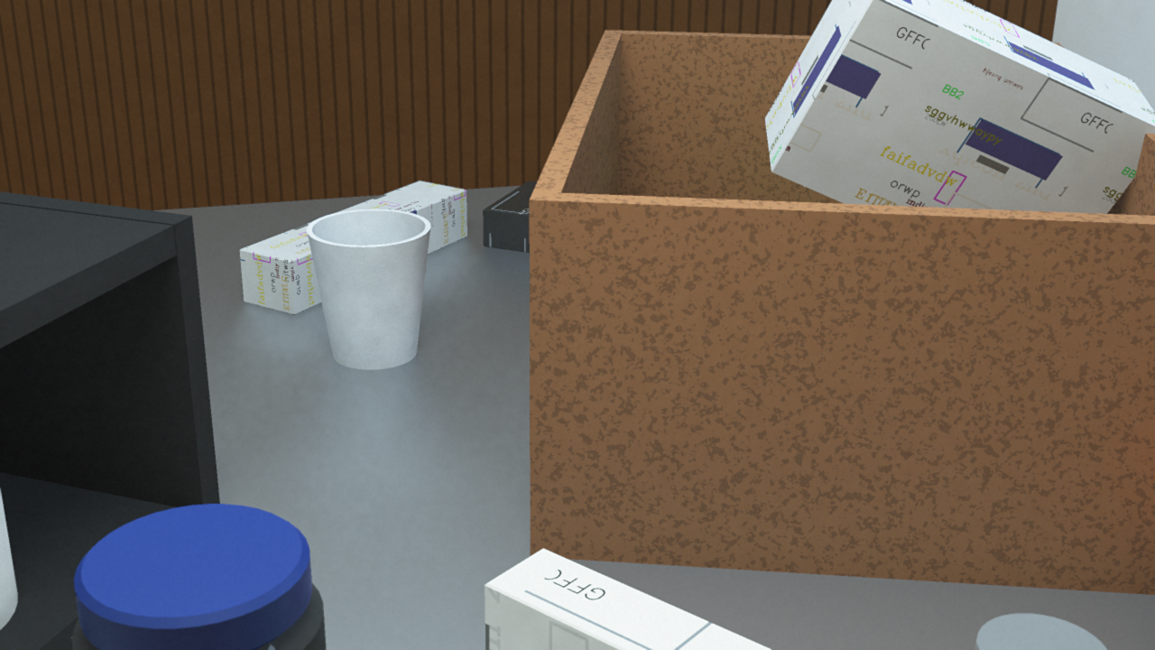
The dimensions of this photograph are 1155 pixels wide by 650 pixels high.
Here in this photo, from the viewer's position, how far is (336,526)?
2.156ft

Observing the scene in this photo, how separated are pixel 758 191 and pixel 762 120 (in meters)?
0.050

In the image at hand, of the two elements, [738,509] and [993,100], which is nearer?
[738,509]

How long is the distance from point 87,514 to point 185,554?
29.5 cm

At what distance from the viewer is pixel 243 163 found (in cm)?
328.8

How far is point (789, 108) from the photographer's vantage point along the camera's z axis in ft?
2.374

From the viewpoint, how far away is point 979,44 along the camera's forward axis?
0.667m

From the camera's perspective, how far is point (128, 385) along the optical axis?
2.065 feet

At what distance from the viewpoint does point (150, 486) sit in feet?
2.121

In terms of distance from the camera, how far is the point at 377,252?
79.0cm

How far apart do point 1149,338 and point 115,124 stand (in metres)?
3.082

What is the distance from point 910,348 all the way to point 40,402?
1.309 ft

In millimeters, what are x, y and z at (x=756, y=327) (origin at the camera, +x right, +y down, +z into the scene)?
(75, 1, 582)

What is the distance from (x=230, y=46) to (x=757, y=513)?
281.2 centimetres

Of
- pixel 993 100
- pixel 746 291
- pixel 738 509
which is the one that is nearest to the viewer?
pixel 746 291

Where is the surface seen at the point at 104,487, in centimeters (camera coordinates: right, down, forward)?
(-22.4, 7.7, 65.6)

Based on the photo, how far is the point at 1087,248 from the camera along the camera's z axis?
555mm

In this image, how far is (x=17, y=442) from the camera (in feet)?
2.181

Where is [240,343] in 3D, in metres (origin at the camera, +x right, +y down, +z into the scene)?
(-0.210, 0.012, 0.863)

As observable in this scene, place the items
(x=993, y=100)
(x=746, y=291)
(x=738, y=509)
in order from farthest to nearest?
(x=993, y=100), (x=738, y=509), (x=746, y=291)

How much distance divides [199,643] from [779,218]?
0.306 m

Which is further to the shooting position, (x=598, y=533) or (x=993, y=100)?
(x=993, y=100)
